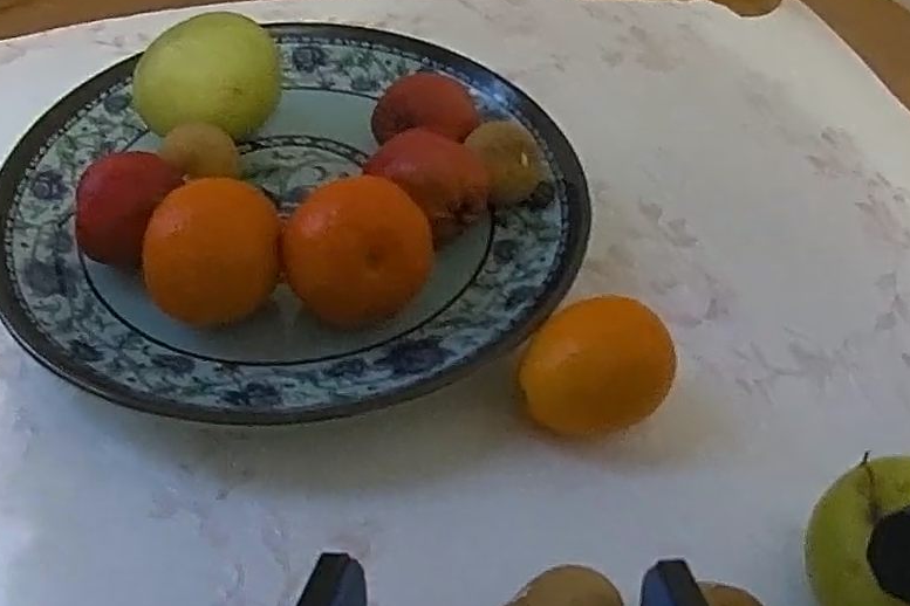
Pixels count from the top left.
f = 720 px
What's the actual width across the orange located at (x=601, y=364) in millimetres? Tell me briefly. Close to 37 millimeters.
At what distance from the camera does the blue-patterned plate appear in millimetres? Answer in a sentence. It's about 157 millimeters away.
